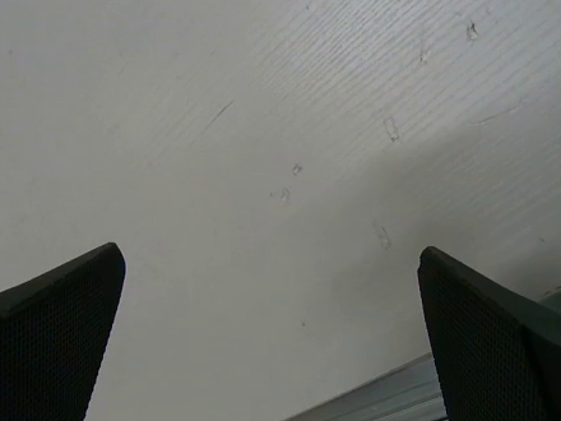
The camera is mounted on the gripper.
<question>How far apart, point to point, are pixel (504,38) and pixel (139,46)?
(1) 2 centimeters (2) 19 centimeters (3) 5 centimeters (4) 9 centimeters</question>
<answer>2</answer>
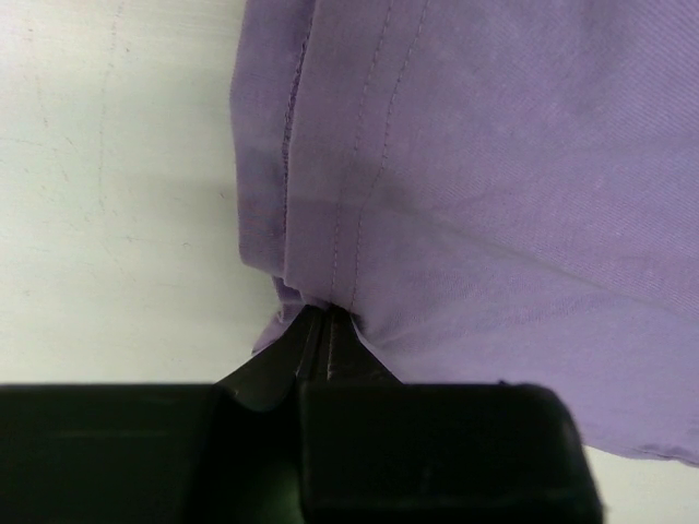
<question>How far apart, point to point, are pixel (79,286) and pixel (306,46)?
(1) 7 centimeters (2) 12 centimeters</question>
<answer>2</answer>
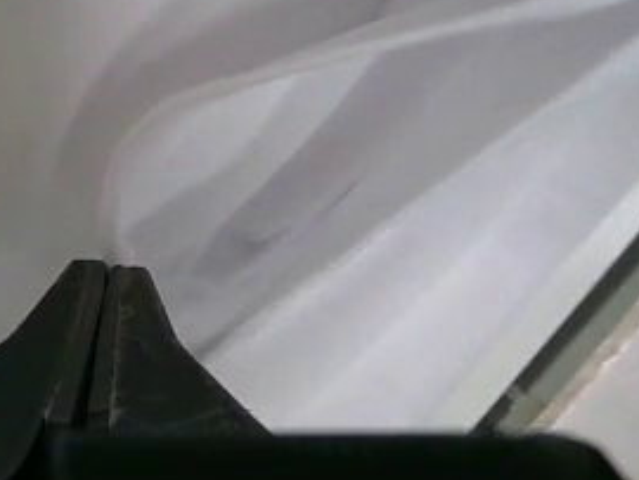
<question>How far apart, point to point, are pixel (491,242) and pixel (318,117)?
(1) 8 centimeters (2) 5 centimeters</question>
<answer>1</answer>
